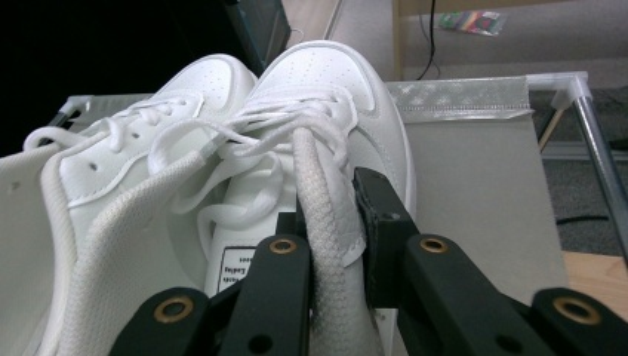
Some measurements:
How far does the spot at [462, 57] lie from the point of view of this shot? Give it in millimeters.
1511 millimeters

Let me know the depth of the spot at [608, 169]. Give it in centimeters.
17.4 centimeters

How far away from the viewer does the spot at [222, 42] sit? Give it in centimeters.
124.2 centimeters

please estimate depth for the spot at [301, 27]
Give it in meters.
1.963 meters

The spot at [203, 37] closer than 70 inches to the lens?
yep

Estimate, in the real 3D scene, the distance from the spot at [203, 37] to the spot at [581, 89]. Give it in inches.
47.6 inches

